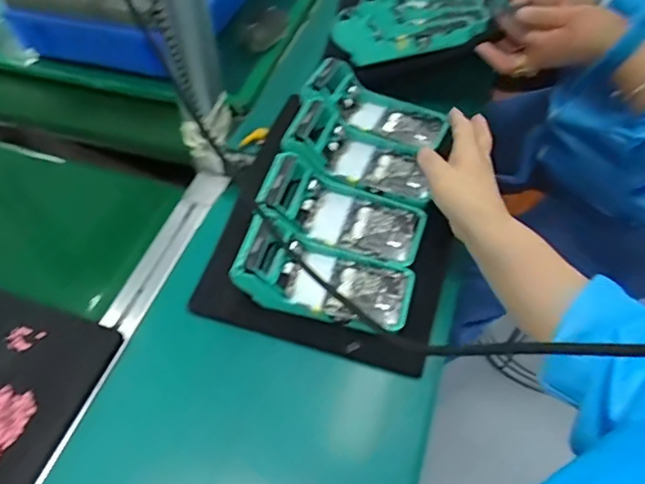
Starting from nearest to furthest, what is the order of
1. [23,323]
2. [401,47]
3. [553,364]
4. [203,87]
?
[553,364], [23,323], [203,87], [401,47]

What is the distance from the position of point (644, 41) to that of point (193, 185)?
0.500 m

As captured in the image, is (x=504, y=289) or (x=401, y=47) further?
(x=401, y=47)

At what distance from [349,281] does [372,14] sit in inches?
14.46

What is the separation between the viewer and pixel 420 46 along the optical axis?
2.123 ft

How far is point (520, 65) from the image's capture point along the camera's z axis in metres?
0.600

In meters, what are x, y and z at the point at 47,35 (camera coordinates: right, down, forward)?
(-0.387, -0.289, 0.714)

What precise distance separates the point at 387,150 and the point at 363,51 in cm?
15.4

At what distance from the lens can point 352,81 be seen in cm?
66.4

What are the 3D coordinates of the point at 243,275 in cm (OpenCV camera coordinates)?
(-7.6, 3.2, 48.7)

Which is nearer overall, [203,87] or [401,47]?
[203,87]

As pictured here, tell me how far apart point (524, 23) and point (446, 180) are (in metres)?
0.194

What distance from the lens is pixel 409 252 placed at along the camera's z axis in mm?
550

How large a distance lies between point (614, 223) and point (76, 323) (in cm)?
71.1

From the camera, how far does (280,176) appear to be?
544 mm

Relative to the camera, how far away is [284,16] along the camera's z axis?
0.783m

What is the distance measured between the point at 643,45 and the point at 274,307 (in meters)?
0.439

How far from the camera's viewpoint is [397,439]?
493 millimetres

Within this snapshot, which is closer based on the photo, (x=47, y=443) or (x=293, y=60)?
(x=47, y=443)

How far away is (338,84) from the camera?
67.5 cm

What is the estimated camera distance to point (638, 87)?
556mm

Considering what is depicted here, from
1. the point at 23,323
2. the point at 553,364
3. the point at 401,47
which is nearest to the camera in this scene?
the point at 553,364

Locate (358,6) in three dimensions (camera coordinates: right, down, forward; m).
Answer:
(0.046, -0.311, 0.707)
